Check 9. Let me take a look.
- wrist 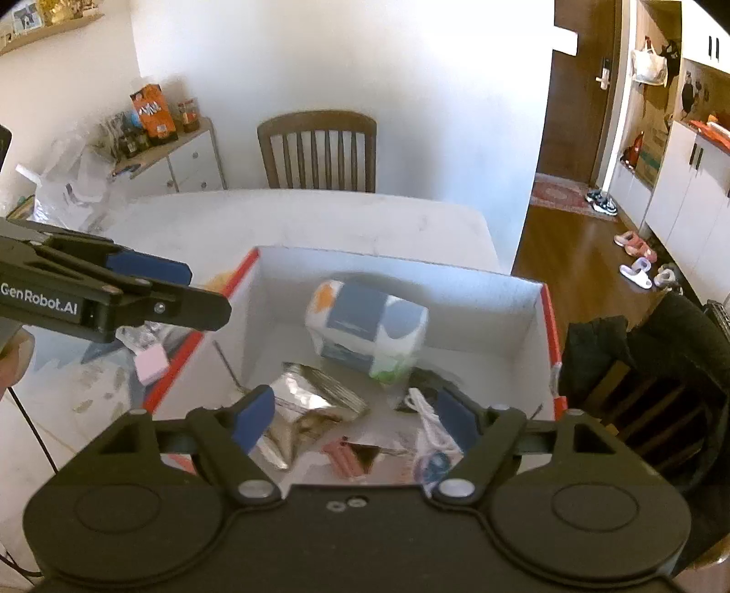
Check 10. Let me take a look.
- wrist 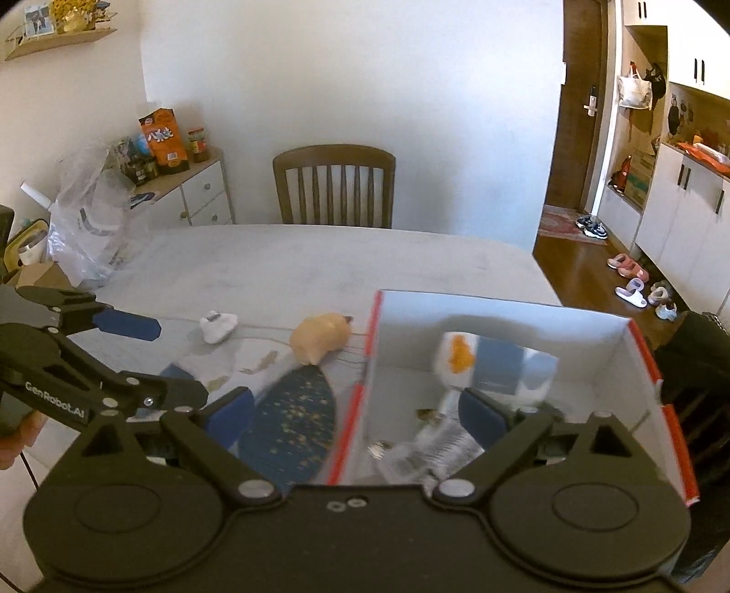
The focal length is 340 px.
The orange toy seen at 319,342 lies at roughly 15 in from the camera.
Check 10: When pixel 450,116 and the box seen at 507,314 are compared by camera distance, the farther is pixel 450,116.
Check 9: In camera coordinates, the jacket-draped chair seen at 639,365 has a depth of 17 in.
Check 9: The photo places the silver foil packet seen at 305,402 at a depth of 11 in.
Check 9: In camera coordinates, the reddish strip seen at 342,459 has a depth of 9 in.
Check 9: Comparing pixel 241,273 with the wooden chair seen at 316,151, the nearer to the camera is pixel 241,273.
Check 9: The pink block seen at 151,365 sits 13 in from the camera.
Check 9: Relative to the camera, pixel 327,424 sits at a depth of 11 in.
